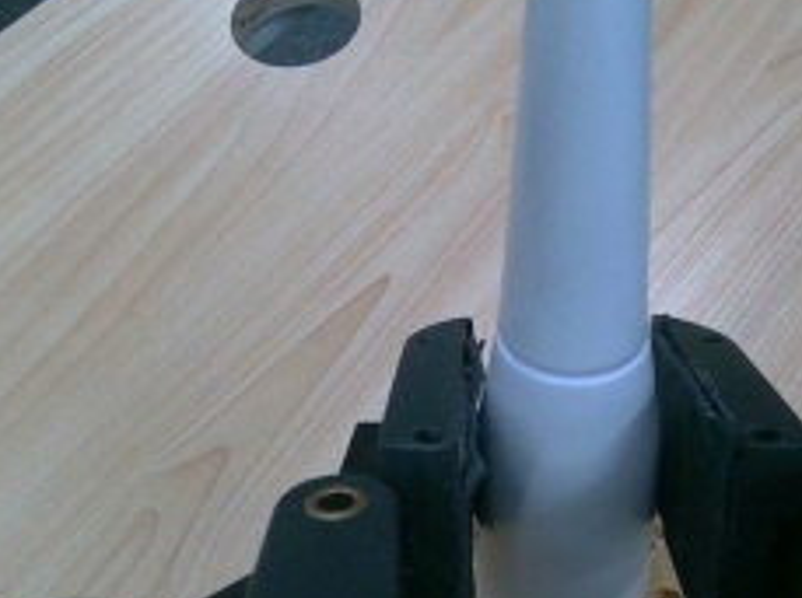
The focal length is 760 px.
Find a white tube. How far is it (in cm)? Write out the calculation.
Pixel: (569, 414)
Opposite edges: (502, 335), (646, 342)
Apparent size = √((646 - 502)² + (342 - 335)²) = 144 px
Real size ≈ 1.7 cm
Depth = focal length · real size / apparent size = 760 · 1.7 / 144 = 9.0 cm
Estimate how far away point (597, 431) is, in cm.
8.9
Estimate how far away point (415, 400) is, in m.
0.087
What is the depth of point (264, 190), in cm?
25.5
